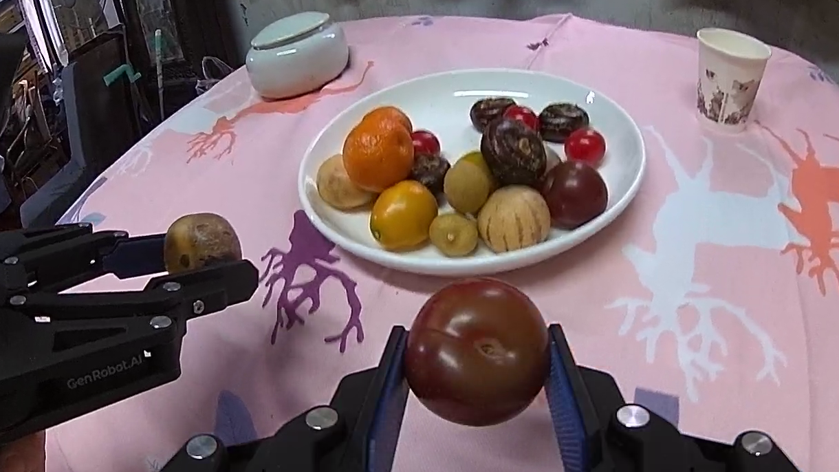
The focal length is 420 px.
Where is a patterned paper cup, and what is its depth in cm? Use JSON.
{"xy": [731, 58], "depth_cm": 28.6}
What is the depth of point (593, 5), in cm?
90.5
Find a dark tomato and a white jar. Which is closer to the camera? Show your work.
Dark tomato: pixel (478, 341), depth ≈ 9.9 cm
White jar: pixel (299, 52), depth ≈ 44.2 cm
Compare the depths: 9.9 < 44.2
Answer: dark tomato
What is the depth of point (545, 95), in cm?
37.0
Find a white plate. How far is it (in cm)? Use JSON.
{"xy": [437, 102], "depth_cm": 38.8}
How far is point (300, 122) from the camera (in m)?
0.410
